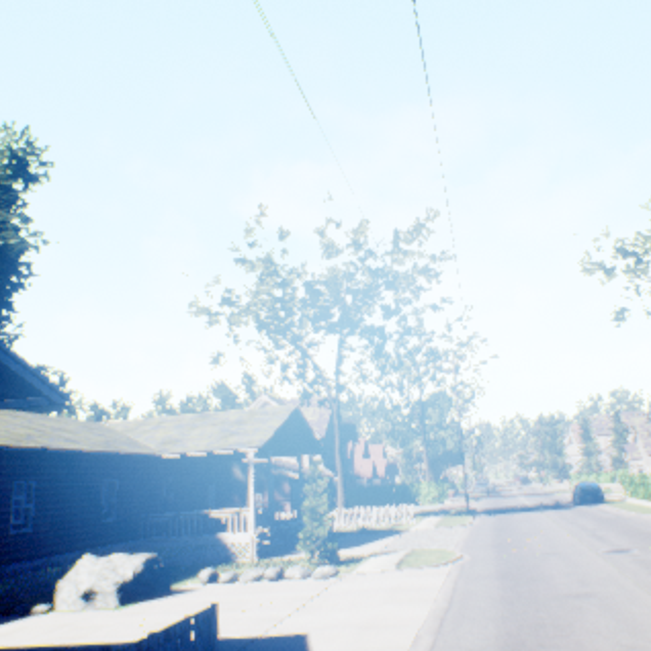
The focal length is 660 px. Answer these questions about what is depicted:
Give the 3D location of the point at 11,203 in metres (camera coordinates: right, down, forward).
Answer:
(-20.64, -8.15, 45.50)

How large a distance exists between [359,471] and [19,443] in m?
57.4

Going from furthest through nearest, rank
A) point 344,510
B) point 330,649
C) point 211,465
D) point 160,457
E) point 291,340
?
1. point 291,340
2. point 344,510
3. point 211,465
4. point 160,457
5. point 330,649

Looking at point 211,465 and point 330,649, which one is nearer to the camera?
point 330,649

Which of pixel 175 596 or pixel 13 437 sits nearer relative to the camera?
pixel 175 596

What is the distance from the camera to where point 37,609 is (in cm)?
1829

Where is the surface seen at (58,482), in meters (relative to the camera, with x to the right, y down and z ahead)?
(-9.11, 5.40, 23.87)

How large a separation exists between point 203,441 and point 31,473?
8.24m

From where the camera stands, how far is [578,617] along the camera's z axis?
40.3 ft

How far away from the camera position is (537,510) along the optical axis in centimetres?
4464

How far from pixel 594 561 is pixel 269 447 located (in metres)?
15.5

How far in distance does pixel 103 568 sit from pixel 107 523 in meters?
7.69

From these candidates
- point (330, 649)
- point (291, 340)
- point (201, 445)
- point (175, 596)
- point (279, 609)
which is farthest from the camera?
point (291, 340)

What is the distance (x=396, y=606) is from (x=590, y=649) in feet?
17.6

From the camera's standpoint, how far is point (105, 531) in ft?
86.4

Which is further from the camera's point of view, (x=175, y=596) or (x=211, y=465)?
(x=211, y=465)

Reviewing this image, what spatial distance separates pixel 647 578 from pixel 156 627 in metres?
11.7

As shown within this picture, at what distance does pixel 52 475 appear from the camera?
77.4ft

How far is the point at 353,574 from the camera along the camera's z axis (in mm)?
20529

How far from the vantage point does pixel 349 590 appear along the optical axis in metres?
17.6

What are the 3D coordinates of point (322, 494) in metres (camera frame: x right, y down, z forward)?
(0.00, 6.16, 24.27)

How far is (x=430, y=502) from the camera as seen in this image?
69.5m

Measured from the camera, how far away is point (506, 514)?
42968 millimetres
